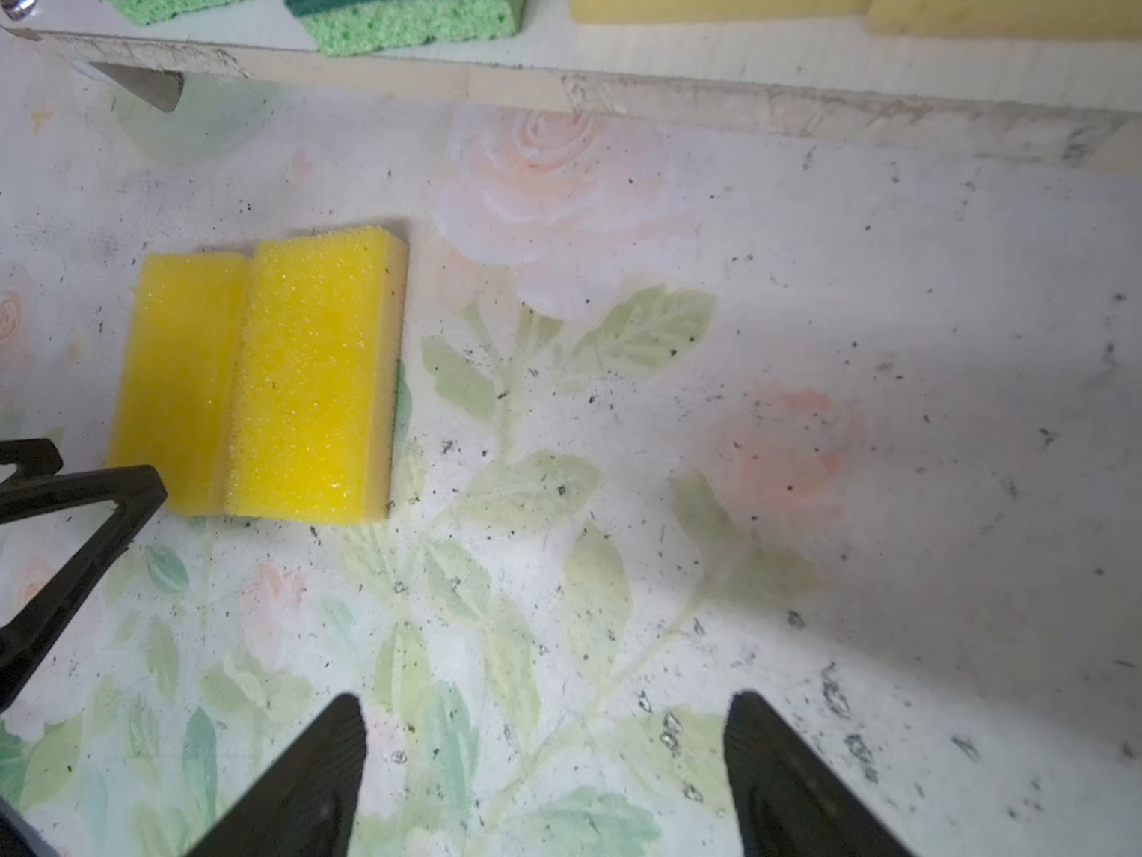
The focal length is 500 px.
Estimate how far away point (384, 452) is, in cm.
21.1
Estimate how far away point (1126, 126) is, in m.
0.10
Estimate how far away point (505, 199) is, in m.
0.21
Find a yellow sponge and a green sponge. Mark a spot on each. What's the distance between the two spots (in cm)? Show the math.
Yellow sponge: at (312, 424), depth ≈ 20.6 cm
Green sponge: at (367, 4), depth ≈ 13.8 cm
Gap in the image plane ≈ 11.7 cm
Depth gap = 20.6 - 13.8 = 6.8 cm
Straight-line distance = sqrt(gap in the image plane^2 + depth gap^2) = sqrt(11.7^2 + 6.8^2) = 13.5 cm
